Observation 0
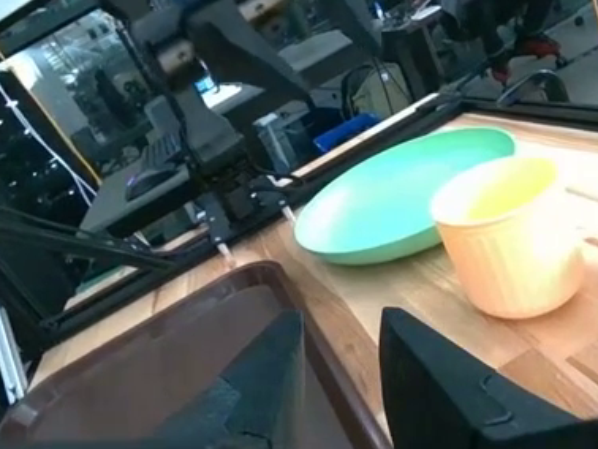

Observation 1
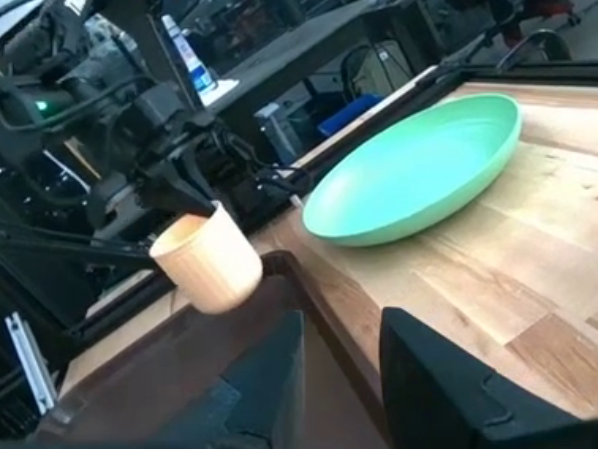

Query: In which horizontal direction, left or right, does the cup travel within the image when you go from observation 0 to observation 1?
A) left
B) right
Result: A) left
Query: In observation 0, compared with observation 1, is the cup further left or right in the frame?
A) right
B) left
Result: A) right
